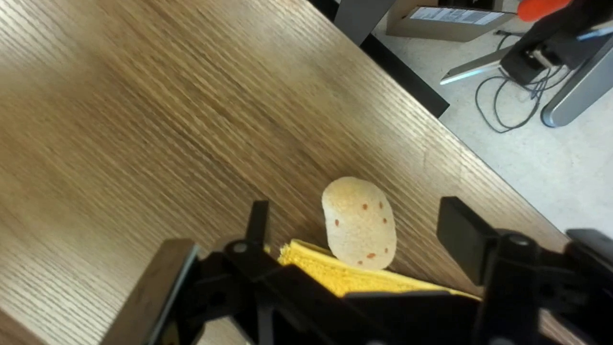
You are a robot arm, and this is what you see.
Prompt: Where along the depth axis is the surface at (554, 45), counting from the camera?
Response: Approximately 19.2 cm.

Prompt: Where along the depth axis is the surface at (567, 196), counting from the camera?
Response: Approximately 94.3 cm.

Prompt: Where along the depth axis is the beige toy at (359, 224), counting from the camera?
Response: Approximately 19.5 cm.

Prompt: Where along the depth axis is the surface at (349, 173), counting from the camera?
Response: Approximately 21.8 cm.

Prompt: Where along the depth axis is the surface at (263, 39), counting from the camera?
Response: Approximately 21.0 cm.

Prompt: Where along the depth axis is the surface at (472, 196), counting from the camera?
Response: Approximately 21.8 cm.

